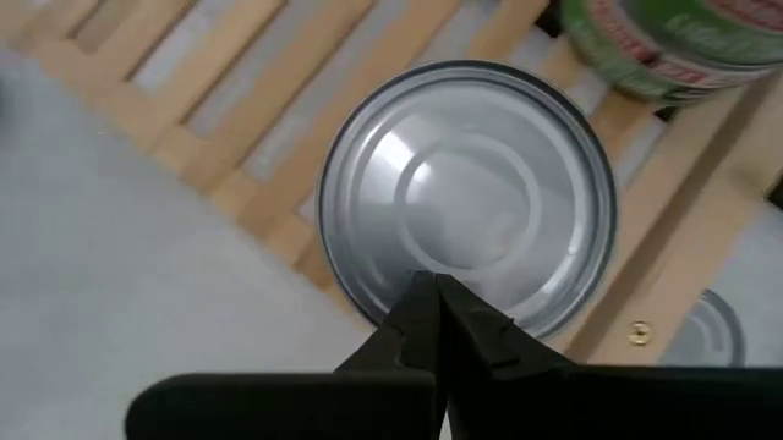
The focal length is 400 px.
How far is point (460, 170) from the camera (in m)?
0.116
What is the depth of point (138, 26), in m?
0.147
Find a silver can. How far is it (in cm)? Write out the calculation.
Pixel: (465, 201)
Edge pixels: (320, 182), (616, 210)
Size in the image = sqrt((616 - 320)^2 + (210 - 182)^2) = 297 px
Actual size ≈ 8.6 cm
Distance from the camera = focal length * actual size / size in the image = 400 * 8.6 / 297 = 11.6 cm
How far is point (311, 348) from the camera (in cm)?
30.2
